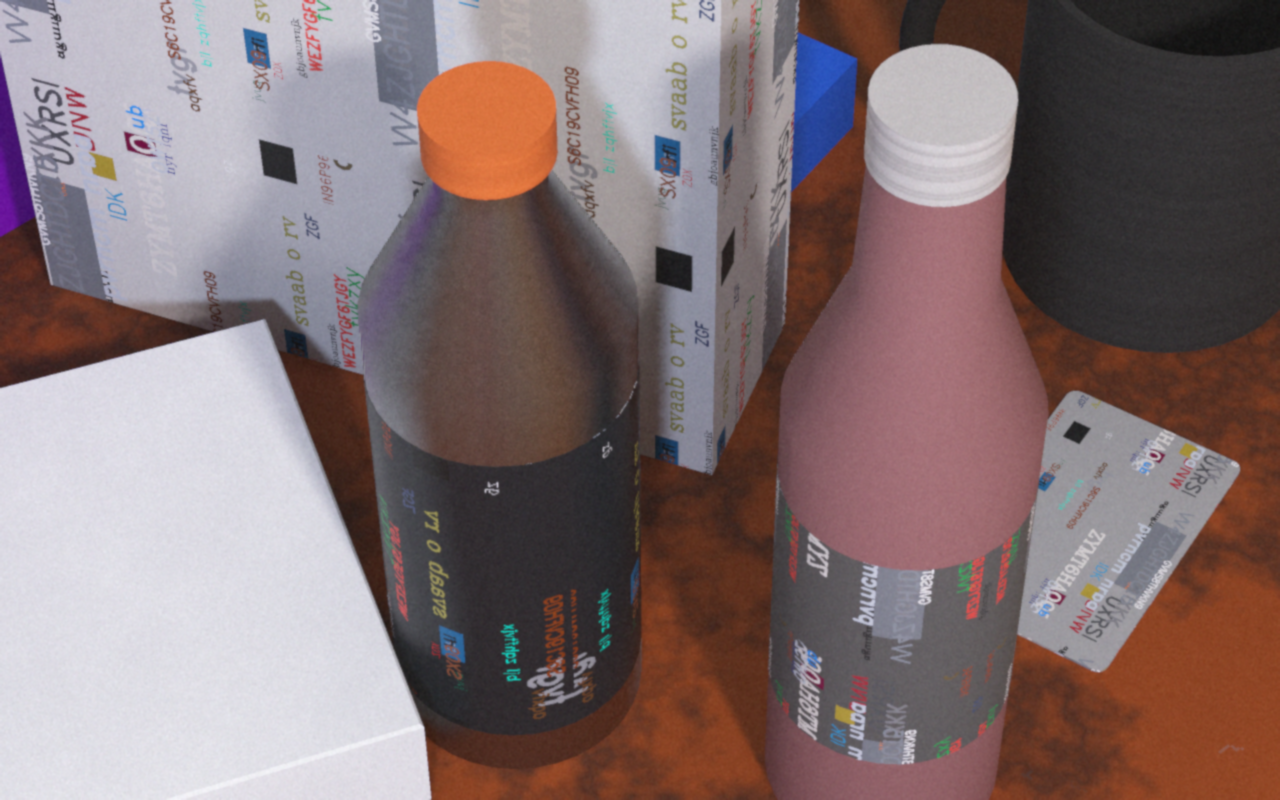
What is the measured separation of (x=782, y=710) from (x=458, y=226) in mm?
160

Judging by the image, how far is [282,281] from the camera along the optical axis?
85.2 centimetres

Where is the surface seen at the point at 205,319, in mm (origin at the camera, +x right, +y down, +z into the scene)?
(-126, -23, 878)

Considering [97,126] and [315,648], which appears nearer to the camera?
[315,648]

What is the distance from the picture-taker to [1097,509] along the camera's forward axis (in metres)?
0.834

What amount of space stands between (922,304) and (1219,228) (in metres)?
0.231

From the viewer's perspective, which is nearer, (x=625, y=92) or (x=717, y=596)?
(x=625, y=92)

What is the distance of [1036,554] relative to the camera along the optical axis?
2.701 feet

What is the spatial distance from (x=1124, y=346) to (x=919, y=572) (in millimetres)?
221

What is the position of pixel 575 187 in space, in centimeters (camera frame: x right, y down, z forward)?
(-1.7, -5.5, 77.9)

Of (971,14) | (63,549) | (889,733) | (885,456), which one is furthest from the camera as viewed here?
(971,14)

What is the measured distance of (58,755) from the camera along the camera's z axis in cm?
74.2

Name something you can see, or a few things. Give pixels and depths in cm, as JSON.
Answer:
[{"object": "bottle", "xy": [505, 435], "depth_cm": 68.1}]

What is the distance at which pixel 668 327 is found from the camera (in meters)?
0.805

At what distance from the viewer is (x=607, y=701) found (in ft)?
2.537

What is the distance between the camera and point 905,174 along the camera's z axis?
1.990ft

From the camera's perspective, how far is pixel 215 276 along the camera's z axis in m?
0.861

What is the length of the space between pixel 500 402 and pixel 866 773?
13.9 cm
